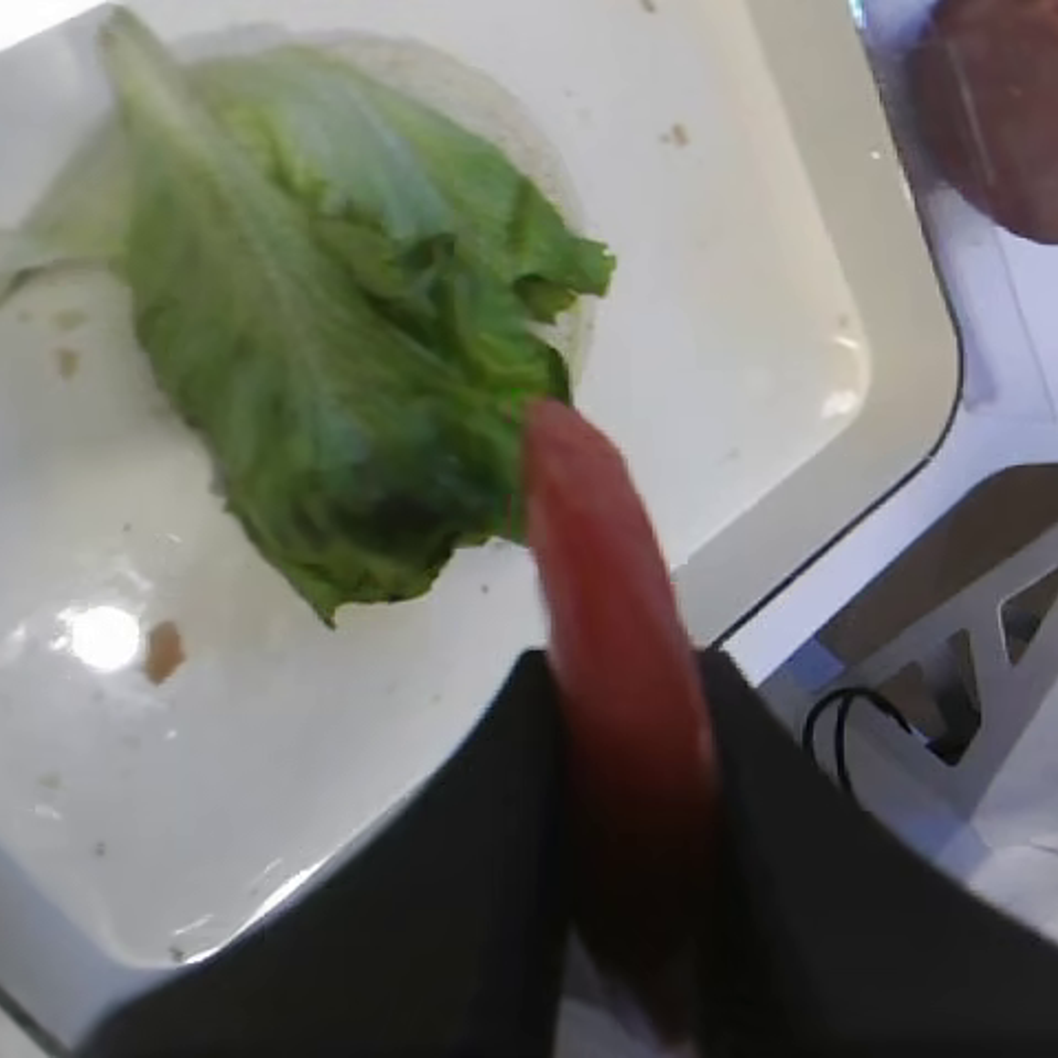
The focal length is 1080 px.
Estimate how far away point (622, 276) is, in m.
0.255
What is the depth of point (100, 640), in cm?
20.8
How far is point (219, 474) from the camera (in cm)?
21.5
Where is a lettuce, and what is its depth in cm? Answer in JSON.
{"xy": [340, 265], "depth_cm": 18.2}
